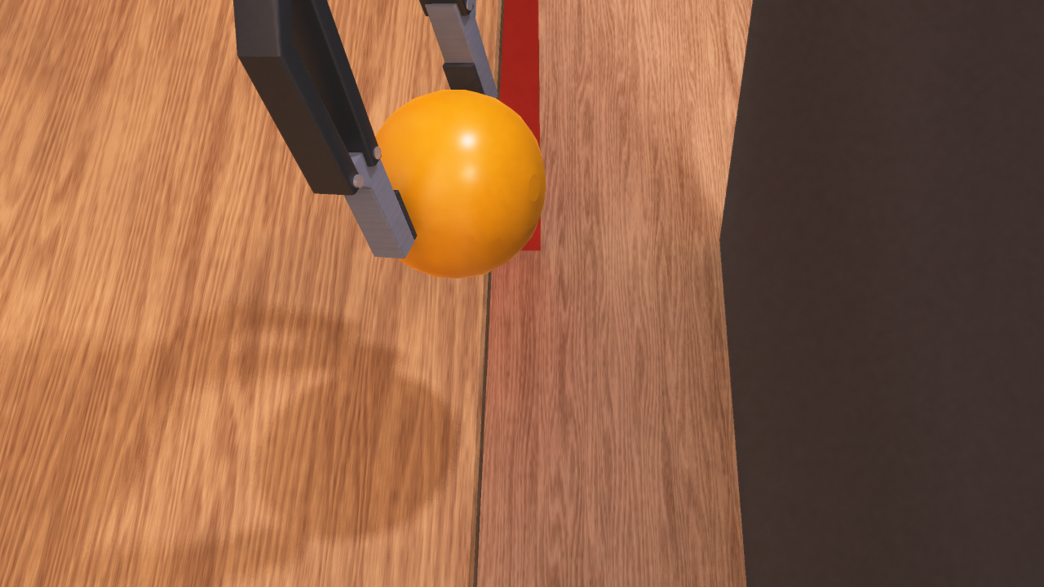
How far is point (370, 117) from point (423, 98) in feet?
0.82

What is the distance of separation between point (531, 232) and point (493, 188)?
35 mm

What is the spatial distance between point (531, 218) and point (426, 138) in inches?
2.08

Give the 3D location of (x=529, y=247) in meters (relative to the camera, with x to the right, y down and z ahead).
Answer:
(0.010, -0.057, 1.807)

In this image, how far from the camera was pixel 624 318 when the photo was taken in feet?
5.72

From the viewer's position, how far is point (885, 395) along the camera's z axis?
88.0 centimetres

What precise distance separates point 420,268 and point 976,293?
28.2 cm

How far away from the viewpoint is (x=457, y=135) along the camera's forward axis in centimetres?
54.0

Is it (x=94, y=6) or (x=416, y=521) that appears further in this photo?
(x=94, y=6)

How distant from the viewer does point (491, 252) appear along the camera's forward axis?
0.55m

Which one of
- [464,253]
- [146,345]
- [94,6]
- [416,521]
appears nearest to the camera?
[464,253]

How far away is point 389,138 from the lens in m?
0.55

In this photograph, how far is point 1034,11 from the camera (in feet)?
1.99

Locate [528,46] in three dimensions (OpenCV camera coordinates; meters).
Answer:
(0.006, -0.262, 1.547)

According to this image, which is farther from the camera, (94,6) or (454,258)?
(94,6)

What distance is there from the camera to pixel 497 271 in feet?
5.88

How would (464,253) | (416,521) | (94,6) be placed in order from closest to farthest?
(464,253), (416,521), (94,6)

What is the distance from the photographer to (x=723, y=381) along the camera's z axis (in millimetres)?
1687

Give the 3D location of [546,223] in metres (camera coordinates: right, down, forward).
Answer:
(0.030, -0.088, 1.839)

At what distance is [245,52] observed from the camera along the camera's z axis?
46.0 cm

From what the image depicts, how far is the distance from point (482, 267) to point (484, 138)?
5.1 cm

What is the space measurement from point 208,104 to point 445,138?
1.025 ft
